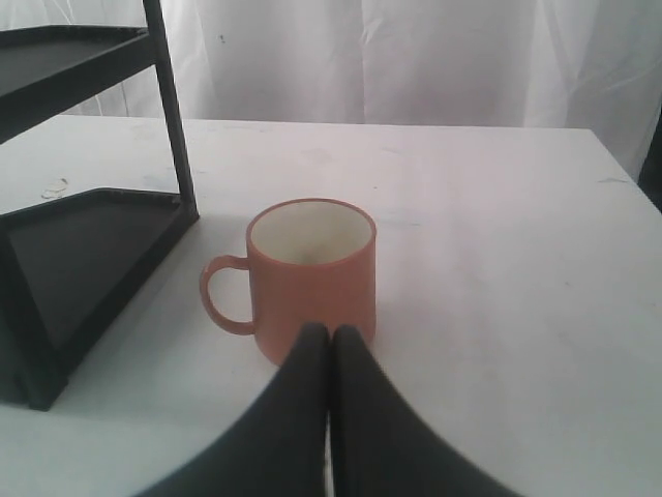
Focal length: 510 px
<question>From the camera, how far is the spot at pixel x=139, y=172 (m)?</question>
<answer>0.619 m</answer>
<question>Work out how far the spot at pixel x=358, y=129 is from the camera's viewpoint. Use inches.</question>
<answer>28.9 in</answer>
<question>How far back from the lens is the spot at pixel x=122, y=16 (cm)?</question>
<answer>79.7 cm</answer>
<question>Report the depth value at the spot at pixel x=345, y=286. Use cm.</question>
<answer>30.7 cm</answer>
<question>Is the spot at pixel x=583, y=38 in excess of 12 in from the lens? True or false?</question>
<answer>True</answer>
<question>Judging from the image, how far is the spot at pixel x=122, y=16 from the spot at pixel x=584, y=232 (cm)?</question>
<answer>72.3 cm</answer>
